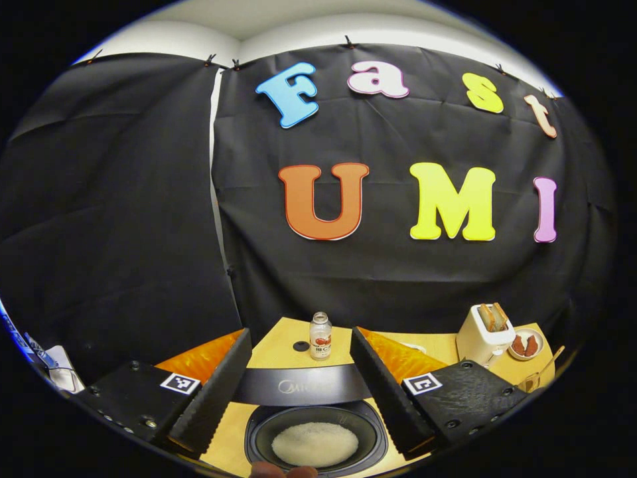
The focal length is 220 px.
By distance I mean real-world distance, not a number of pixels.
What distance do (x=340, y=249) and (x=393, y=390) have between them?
2.170 ft

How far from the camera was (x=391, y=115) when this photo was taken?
22.61 inches

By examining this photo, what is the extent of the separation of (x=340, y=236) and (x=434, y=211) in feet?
1.102

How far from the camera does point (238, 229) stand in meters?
0.778

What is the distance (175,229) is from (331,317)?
2.274 ft

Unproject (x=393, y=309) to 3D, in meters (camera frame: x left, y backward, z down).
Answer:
(-0.280, -0.708, 0.291)

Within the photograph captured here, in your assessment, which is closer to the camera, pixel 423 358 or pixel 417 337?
pixel 423 358

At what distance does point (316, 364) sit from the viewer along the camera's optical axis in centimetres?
49.0

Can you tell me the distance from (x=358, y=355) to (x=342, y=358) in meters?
0.497

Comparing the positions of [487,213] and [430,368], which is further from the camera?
[487,213]

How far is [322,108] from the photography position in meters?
0.626

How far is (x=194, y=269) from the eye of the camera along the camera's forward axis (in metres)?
0.699

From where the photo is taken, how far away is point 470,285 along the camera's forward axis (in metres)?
0.614

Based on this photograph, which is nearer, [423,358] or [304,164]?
[423,358]

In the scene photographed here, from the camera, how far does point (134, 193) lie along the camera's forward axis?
47.6cm

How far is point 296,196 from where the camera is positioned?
72.2 centimetres

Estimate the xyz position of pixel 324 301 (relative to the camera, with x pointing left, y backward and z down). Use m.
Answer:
(-0.023, -0.763, 0.264)

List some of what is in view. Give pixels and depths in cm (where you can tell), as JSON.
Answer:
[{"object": "small bottle", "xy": [319, 336], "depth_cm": 46.7}, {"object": "rice cooker", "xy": [315, 435]}, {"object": "plate", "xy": [524, 337]}, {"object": "wooden table", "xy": [277, 348], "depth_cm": 55.0}, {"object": "toaster", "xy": [484, 334]}]
